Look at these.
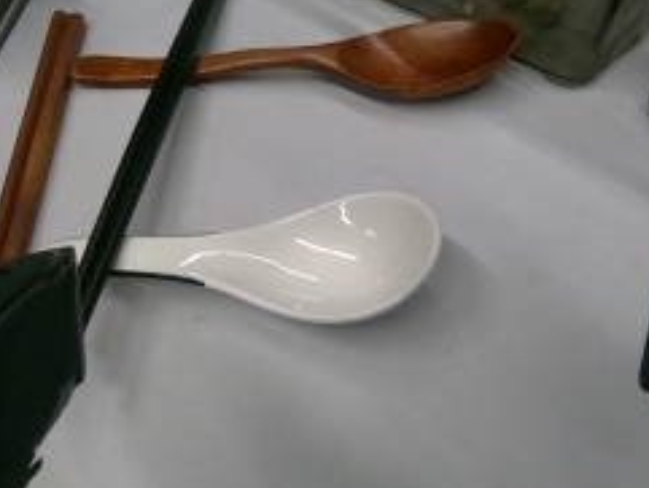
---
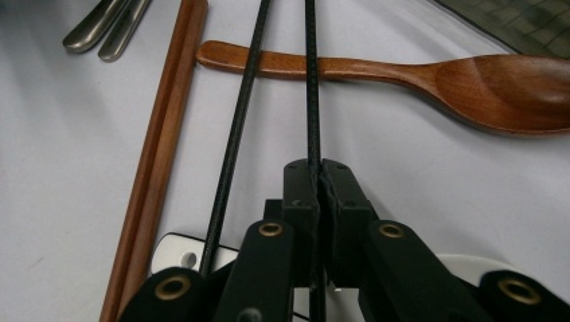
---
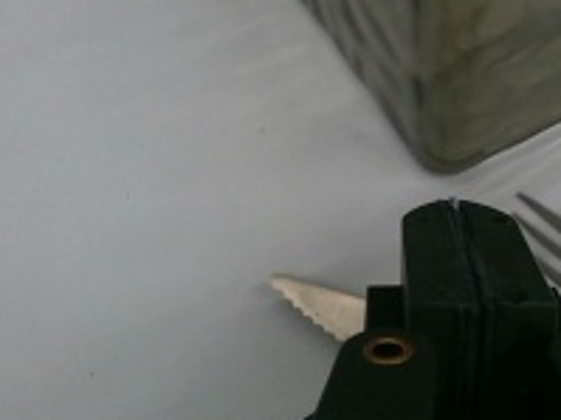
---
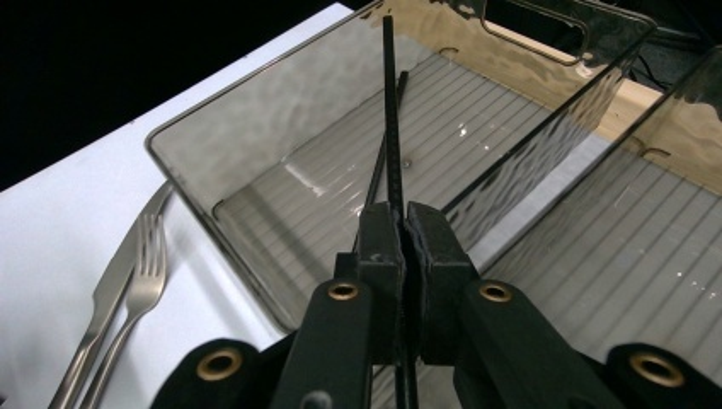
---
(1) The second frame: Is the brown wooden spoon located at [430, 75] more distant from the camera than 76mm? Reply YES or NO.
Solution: YES.
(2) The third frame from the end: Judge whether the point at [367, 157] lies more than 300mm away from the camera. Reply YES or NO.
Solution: NO.
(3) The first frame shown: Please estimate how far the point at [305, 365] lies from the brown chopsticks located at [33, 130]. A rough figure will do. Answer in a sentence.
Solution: They're about 151mm apart.
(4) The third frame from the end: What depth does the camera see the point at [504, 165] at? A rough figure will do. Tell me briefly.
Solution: 116mm, roughly.
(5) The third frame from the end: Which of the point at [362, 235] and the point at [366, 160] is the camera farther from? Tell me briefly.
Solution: Looks like the point at [366, 160].
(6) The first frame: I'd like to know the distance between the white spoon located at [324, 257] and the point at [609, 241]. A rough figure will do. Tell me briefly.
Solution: Approximately 83mm.
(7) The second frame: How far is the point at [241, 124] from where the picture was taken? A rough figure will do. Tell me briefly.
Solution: Maybe 137mm.
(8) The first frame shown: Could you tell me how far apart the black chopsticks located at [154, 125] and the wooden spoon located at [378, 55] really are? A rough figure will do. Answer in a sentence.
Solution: My estimate is 90mm.
